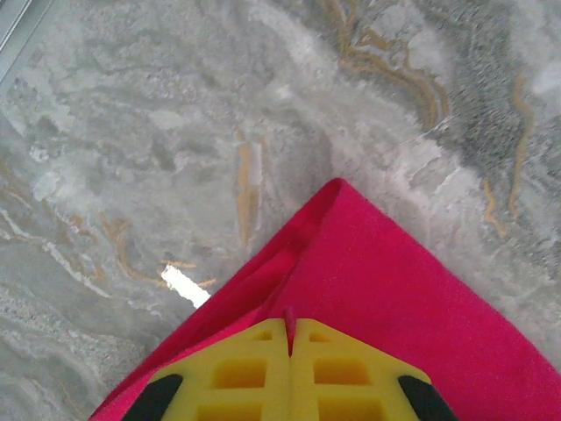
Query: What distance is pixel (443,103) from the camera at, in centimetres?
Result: Around 14.9 cm.
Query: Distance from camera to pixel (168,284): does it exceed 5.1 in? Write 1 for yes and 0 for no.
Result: 1
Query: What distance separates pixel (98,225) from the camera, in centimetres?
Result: Pixel (98,225) sits about 16.7 cm away.
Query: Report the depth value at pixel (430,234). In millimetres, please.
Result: It's about 160 mm away.
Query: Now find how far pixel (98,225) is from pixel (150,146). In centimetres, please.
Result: Looks like 4.8 cm.
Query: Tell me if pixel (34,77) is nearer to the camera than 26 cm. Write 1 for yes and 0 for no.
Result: 1
